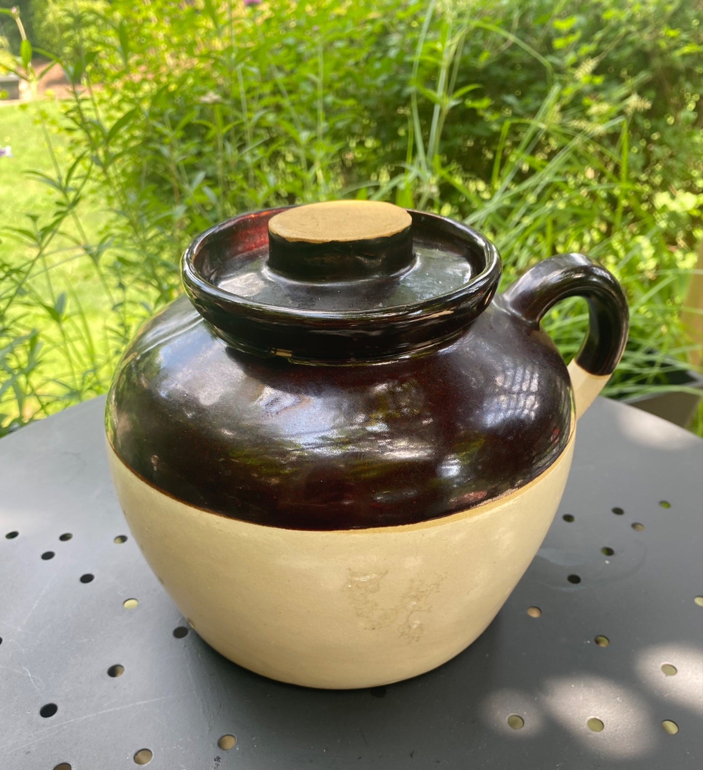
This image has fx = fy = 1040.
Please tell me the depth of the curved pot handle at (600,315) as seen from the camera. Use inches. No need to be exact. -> Roughly 17 inches.
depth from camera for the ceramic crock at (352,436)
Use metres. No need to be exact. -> Roughly 0.35 metres.
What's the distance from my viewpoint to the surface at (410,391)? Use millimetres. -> Roughly 360 millimetres.
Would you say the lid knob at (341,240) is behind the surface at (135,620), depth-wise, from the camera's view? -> Nope.
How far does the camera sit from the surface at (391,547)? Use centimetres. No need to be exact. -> Roughly 35 centimetres.
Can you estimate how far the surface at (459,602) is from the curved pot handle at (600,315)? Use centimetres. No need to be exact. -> Roughly 14 centimetres.
